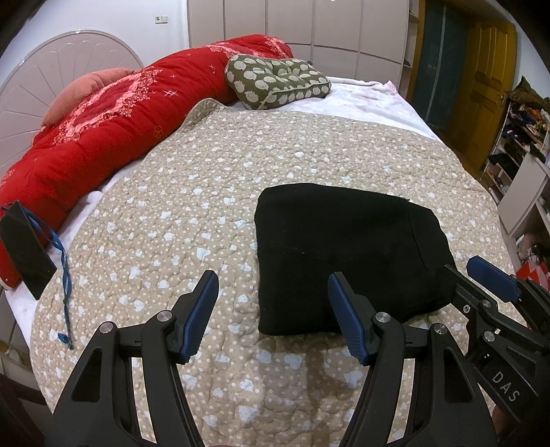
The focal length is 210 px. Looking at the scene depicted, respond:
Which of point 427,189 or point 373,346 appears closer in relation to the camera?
point 373,346

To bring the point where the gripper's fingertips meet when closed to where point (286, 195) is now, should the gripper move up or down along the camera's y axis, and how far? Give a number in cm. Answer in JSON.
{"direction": "up", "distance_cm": 6.4}

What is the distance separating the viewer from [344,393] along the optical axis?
133 mm

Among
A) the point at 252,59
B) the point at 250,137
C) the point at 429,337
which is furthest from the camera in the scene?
the point at 252,59

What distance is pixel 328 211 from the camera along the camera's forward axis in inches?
7.65

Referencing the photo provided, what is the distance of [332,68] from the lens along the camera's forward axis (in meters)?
1.496

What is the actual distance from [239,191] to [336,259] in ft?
0.611

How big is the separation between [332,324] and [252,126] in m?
0.442

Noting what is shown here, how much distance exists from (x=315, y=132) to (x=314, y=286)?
38.2 centimetres

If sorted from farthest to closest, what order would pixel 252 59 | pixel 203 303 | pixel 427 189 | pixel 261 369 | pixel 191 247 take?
pixel 252 59
pixel 427 189
pixel 191 247
pixel 261 369
pixel 203 303

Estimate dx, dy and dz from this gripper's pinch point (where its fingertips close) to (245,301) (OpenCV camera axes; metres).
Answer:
(-0.026, 0.038, 0.064)

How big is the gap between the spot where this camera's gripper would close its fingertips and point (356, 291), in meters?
0.074

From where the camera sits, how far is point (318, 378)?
14.4 cm

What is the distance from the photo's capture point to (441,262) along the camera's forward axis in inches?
6.29

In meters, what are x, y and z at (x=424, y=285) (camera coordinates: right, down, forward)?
(0.134, 0.053, 0.146)

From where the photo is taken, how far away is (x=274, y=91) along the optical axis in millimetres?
520

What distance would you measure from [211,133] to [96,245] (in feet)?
1.158

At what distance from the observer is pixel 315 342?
0.549ft

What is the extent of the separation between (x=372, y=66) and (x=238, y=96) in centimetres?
168.0

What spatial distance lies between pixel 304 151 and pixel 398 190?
18.3cm

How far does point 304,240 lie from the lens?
0.584 feet

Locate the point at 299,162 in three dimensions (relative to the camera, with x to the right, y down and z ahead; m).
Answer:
(0.046, -0.108, 0.349)

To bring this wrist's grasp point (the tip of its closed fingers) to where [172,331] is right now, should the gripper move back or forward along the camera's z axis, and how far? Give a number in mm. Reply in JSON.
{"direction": "back", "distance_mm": 60}

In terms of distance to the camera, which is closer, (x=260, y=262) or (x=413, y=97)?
(x=260, y=262)

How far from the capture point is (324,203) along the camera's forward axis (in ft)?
0.652

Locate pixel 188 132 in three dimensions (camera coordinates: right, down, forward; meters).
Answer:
(-0.209, -0.233, 0.465)

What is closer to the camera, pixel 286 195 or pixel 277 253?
pixel 277 253
